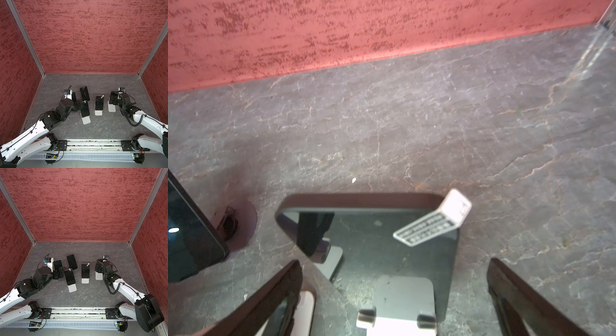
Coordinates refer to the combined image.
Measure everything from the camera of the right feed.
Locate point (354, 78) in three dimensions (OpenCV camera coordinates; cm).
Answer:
(-7.8, -17.8, 39.9)

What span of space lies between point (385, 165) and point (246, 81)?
1.473ft

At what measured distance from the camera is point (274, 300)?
0.077 meters

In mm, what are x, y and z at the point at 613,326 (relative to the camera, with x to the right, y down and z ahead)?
(192, 128, 167)

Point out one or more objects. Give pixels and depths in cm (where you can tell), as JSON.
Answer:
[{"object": "white barcode sticker", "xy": [434, 224], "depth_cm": 6.3}, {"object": "black glass-fronted phone", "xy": [387, 250]}]

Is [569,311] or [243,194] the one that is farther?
[243,194]

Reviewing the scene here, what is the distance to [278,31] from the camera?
15.80 inches

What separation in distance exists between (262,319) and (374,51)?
0.479m

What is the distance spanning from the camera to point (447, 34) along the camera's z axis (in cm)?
40.1

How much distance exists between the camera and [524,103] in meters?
0.293

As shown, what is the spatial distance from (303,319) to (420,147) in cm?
24.3

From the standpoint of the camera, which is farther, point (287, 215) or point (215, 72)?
point (215, 72)

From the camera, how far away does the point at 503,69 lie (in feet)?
1.105

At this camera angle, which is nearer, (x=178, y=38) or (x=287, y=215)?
(x=287, y=215)

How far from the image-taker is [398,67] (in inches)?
15.43

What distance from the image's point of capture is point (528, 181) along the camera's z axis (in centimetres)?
23.6

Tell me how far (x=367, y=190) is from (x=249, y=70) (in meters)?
0.481

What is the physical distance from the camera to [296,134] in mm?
348
